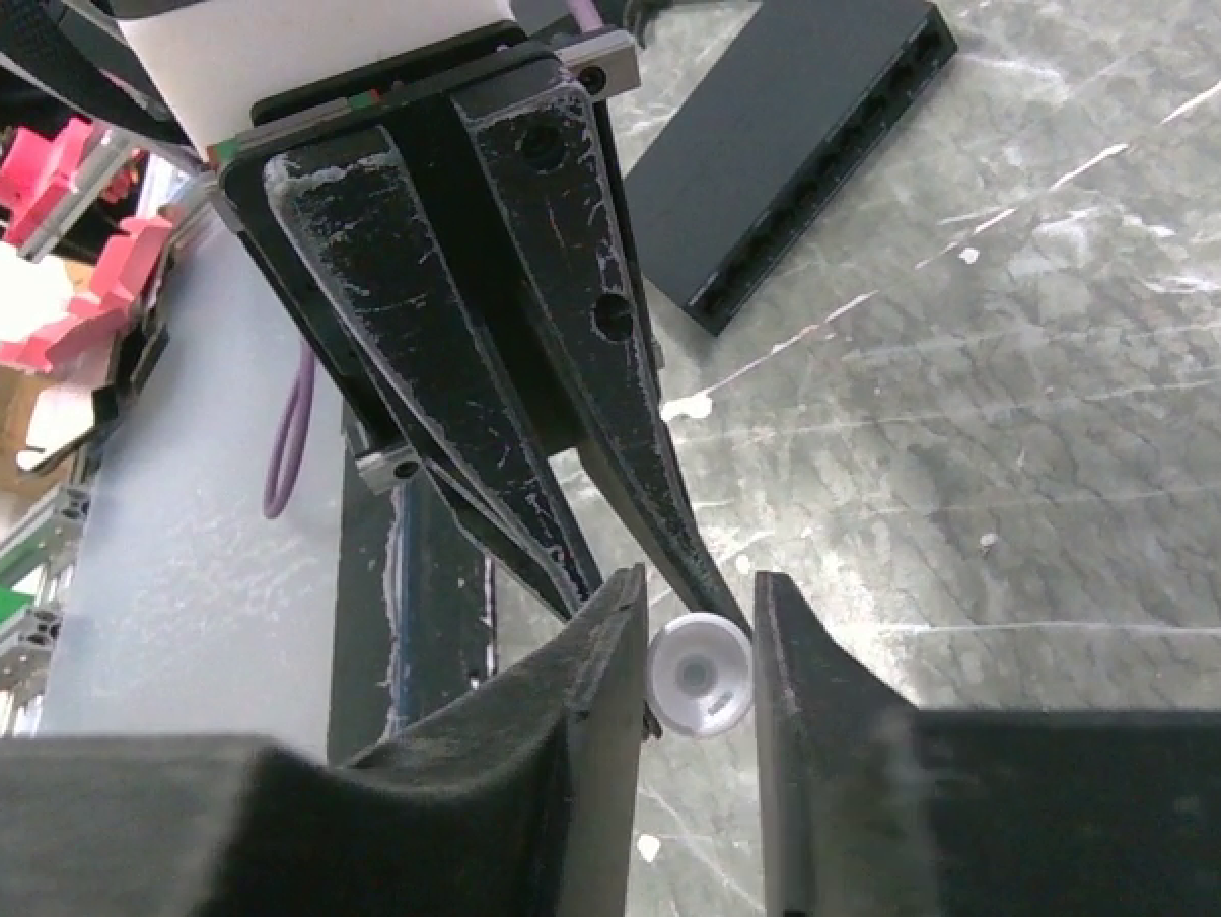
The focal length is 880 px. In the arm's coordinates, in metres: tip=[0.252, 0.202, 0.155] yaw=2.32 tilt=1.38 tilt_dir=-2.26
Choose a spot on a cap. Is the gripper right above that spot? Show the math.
Cap: pixel (700, 672)
Spot straight below the gripper: (706, 593)
Gap right in the picture ≈ -0.002 m
Gap up in the picture ≈ -0.013 m
Picture right, in the arm's axes = (cos(yaw), sin(yaw)) = (cos(2.32), sin(2.32)) = (-0.681, 0.732)
Picture up, in the arm's axes = (-sin(yaw), cos(yaw)) = (-0.732, -0.681)
Move = gap right × picture right + gap up × picture up = -0.002 × (-0.681, 0.732) + (-0.013) × (-0.732, -0.681) = (0.011, 0.007) m
Target = tip + move = (0.252, 0.202) + (0.011, 0.007) = (0.263, 0.209) m
Length of the move = √(0.011² + 0.007²) = 0.013 m
Lined up (within 0.02 m)? 0.013 < 0.02, so yes
